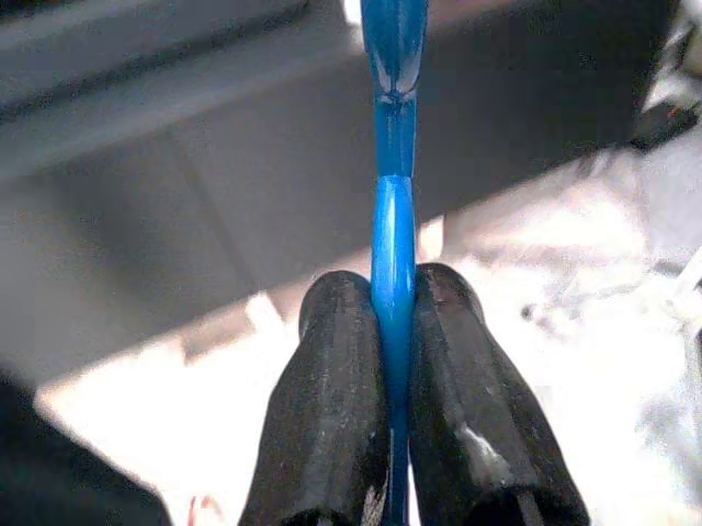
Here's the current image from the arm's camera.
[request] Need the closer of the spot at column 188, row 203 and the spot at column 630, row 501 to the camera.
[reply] In this photo, of the spot at column 188, row 203 and the spot at column 630, row 501, the one closer to the camera is the spot at column 188, row 203.
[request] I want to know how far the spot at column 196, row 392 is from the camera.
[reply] From the viewpoint of this photo, the spot at column 196, row 392 is 87.5 cm away.
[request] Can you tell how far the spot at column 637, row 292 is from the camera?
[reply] From the viewpoint of this photo, the spot at column 637, row 292 is 86.6 cm away.
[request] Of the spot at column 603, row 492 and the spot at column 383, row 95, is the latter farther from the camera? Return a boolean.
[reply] false
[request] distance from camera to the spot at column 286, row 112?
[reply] Seen from the camera, the spot at column 286, row 112 lies at a depth of 51.0 cm.
